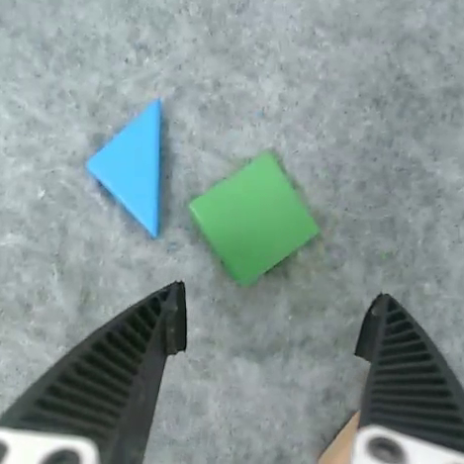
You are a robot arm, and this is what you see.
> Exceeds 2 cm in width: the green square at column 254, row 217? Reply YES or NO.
YES
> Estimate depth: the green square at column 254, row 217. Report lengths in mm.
157 mm.
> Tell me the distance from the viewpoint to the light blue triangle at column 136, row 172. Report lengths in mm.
Roughly 152 mm.
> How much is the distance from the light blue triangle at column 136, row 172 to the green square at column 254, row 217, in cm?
They're about 4.4 cm apart.
